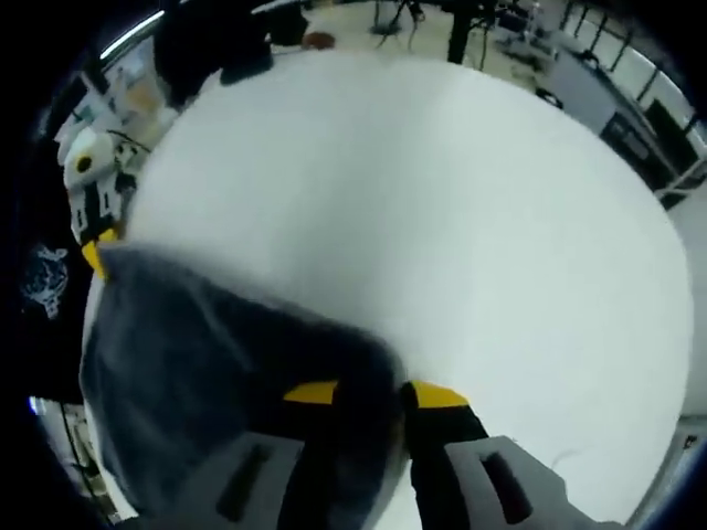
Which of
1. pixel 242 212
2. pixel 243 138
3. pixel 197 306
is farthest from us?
pixel 243 138

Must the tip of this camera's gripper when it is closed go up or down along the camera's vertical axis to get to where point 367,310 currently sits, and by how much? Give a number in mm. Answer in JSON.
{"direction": "up", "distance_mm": 36}

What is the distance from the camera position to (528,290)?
0.132 metres

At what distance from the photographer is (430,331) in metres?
0.127

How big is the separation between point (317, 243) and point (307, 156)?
7.8 cm

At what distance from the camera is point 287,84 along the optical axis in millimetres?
201

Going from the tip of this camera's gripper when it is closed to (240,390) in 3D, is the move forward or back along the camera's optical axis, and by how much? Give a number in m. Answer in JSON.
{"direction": "back", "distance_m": 0.021}

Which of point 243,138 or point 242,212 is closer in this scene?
point 242,212

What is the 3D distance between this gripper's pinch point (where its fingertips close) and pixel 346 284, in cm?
5.6

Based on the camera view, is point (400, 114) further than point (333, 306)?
Yes

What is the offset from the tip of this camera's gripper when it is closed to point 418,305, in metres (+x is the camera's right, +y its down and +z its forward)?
(0.017, -0.038, 0.004)

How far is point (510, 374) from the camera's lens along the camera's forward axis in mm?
118

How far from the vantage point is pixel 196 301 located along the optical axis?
12.1 centimetres

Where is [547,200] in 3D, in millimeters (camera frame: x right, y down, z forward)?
(155, -65, 152)

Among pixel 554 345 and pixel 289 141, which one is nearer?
pixel 554 345

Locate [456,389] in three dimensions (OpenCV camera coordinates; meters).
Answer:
(0.051, 0.066, 0.117)

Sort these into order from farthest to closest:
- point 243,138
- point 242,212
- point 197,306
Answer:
point 243,138 → point 242,212 → point 197,306

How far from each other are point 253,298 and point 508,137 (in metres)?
0.261

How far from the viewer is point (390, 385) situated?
0.363 feet

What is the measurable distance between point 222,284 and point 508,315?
0.187 m

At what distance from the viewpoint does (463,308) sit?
0.130 meters

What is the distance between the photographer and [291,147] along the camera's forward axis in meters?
0.166

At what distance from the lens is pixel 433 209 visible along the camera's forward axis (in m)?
0.148

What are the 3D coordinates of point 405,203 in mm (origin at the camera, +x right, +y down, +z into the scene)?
(25, -48, 149)

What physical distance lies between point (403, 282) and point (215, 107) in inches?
12.80

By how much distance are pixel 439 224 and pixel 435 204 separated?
0.015m

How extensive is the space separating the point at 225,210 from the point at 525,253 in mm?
223
